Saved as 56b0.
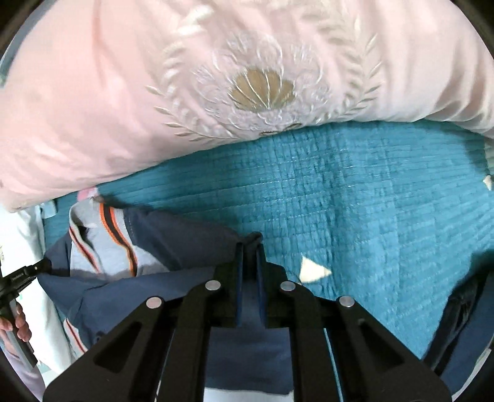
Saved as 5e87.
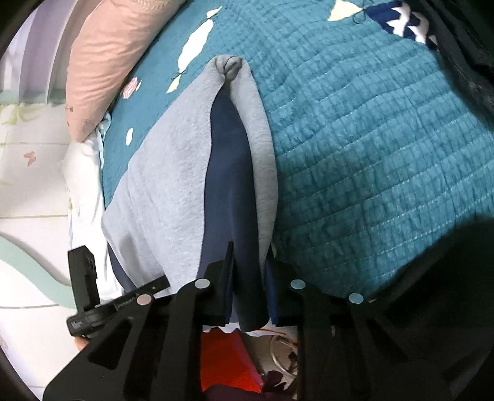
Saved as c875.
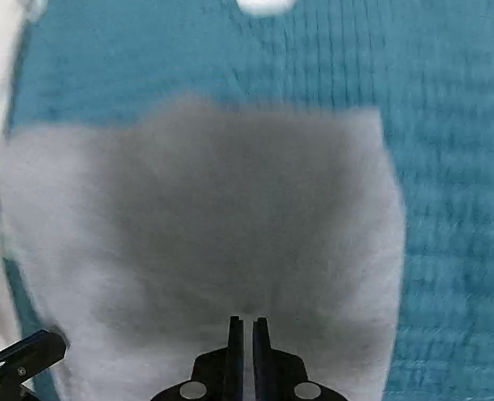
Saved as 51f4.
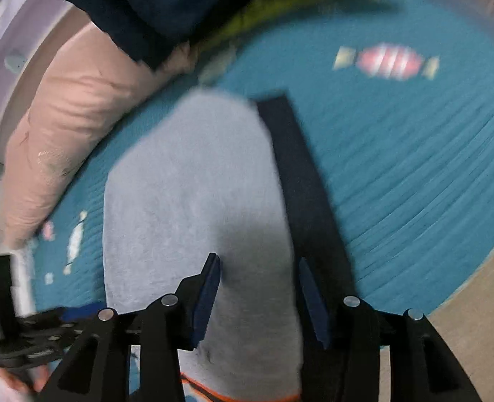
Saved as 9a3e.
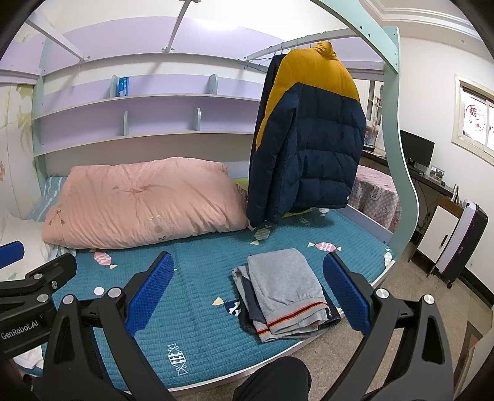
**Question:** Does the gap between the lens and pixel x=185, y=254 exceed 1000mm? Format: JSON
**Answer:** {"answer": false}

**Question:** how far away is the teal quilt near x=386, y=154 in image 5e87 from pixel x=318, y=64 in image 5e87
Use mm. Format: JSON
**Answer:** {"answer_mm": 96}

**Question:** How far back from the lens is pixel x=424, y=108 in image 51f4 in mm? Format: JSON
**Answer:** {"answer_mm": 184}

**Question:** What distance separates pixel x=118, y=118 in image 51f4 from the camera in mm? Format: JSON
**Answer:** {"answer_mm": 448}

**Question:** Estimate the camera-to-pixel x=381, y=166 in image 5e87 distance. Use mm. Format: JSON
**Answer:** {"answer_mm": 109}

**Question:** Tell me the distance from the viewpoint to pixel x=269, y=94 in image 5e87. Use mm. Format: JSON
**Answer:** {"answer_mm": 157}

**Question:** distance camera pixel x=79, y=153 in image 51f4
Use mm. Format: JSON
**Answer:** {"answer_mm": 448}

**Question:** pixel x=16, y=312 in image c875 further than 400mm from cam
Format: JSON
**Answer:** {"answer": false}

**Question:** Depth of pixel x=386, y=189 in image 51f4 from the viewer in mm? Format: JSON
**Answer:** {"answer_mm": 180}

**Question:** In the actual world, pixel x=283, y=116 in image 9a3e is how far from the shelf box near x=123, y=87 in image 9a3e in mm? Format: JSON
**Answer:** {"answer_mm": 951}

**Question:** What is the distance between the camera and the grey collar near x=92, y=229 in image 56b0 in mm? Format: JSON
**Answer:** {"answer_mm": 181}

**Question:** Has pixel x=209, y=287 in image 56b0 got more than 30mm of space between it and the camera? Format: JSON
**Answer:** {"answer": true}

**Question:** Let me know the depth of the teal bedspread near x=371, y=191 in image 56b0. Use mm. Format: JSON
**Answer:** {"answer_mm": 163}

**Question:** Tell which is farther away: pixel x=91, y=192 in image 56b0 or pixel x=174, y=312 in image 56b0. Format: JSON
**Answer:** {"answer": "pixel x=91, y=192 in image 56b0"}

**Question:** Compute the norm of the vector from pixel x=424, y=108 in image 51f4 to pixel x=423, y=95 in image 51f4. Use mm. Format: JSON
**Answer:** {"answer_mm": 27}

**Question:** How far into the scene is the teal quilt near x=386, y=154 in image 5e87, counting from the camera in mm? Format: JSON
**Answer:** {"answer_mm": 107}

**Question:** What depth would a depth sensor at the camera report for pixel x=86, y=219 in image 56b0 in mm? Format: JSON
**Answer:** {"answer_mm": 182}

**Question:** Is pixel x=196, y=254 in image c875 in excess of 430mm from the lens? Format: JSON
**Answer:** {"answer": false}

